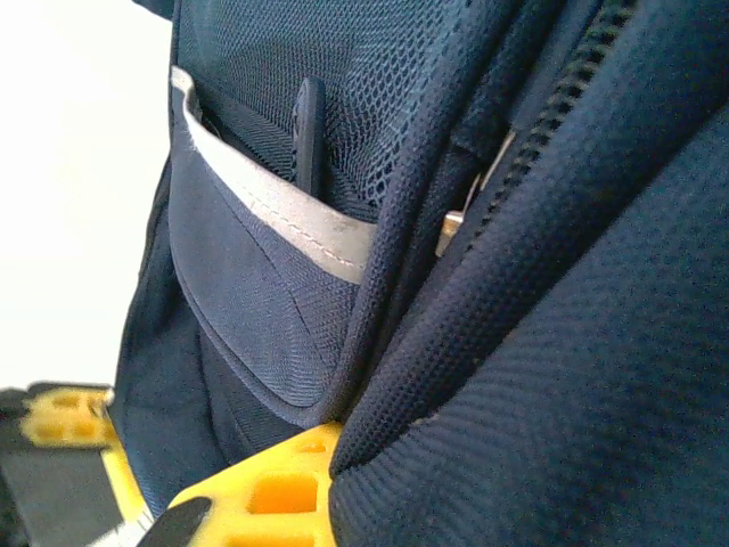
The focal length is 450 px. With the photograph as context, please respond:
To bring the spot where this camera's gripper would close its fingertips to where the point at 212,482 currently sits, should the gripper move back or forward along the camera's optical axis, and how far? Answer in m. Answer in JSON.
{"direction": "back", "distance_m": 0.025}

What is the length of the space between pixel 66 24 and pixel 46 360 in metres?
0.437

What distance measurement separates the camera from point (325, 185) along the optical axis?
0.107m

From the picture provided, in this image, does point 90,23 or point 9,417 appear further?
point 90,23

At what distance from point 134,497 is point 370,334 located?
15.3 centimetres

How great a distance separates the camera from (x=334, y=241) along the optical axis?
99 millimetres

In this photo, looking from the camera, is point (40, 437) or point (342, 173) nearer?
point (342, 173)

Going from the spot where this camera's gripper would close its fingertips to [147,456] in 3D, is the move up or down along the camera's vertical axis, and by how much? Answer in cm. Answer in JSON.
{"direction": "down", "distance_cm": 3.8}

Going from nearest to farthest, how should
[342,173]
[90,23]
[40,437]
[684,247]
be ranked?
[684,247] → [342,173] → [40,437] → [90,23]

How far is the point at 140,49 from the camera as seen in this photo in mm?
391

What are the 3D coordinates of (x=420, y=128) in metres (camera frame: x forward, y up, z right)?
(0.077, 0.025, 0.010)

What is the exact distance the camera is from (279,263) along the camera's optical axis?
0.114m

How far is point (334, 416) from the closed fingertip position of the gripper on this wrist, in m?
0.010

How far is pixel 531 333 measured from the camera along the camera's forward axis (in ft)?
0.177

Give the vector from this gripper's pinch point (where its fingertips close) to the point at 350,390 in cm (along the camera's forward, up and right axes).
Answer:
(0.1, 1.2, -0.3)

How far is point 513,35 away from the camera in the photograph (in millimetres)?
68

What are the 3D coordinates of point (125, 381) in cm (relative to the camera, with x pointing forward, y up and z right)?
(20.9, -4.9, -11.2)

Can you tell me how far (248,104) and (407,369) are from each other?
0.103 meters

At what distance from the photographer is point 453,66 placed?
7.2 cm

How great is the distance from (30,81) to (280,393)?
2.246ft

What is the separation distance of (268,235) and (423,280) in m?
0.050

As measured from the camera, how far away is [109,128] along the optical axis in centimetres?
47.5

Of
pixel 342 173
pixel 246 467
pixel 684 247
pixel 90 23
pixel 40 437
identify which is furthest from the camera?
pixel 90 23

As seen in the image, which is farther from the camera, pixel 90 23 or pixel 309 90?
pixel 90 23

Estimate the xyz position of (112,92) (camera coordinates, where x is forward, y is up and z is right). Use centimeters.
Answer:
(45.6, 18.9, -25.9)

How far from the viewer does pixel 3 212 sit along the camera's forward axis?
0.574 metres

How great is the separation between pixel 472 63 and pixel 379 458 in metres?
0.063
